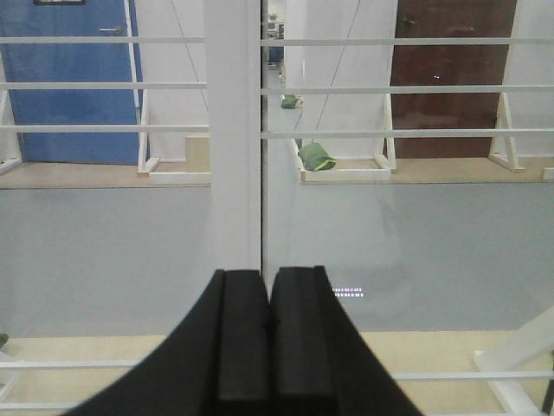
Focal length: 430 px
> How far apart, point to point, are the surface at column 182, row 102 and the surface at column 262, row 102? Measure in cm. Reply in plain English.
The vector from the surface at column 182, row 102 to the surface at column 262, row 102 has a length of 12.3 cm.
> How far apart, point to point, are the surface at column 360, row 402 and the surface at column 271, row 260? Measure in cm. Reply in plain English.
The vector from the surface at column 360, row 402 to the surface at column 271, row 260 has a length of 62.2 cm.
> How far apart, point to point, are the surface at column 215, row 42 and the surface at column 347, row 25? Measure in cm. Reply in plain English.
The vector from the surface at column 215, row 42 to the surface at column 347, row 25 has a length of 19.5 cm.
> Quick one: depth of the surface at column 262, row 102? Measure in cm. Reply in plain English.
Looking through the camera, the surface at column 262, row 102 is about 62.2 cm away.
